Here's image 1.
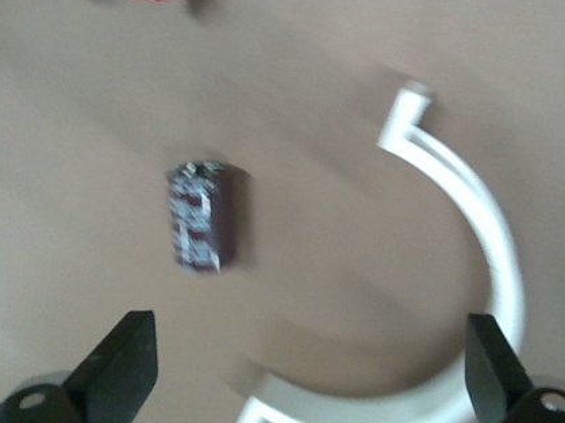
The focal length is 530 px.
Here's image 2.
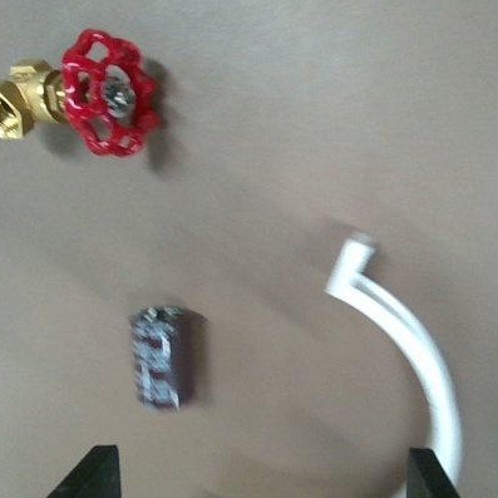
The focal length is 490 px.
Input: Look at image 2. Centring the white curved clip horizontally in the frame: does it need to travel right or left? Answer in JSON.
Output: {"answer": "left"}
